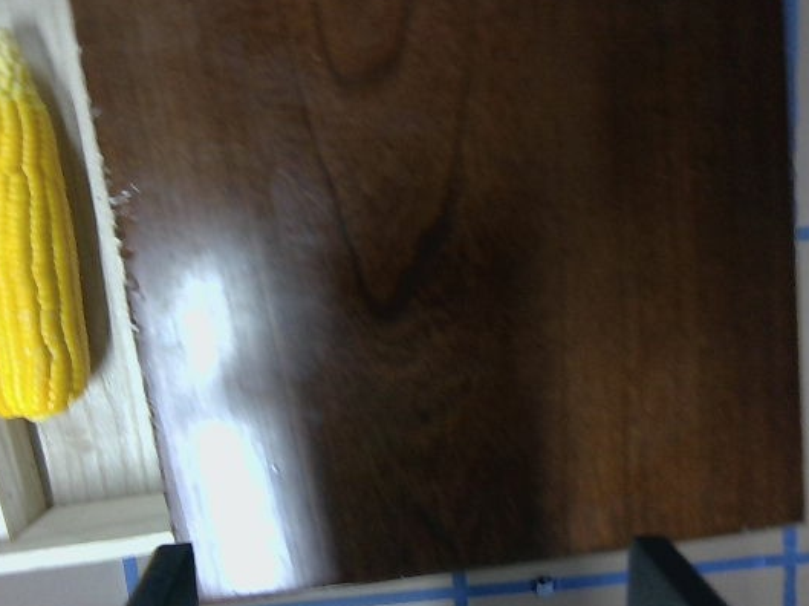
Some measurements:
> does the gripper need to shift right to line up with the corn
no
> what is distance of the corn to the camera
318 mm
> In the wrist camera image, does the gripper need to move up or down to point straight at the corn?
up
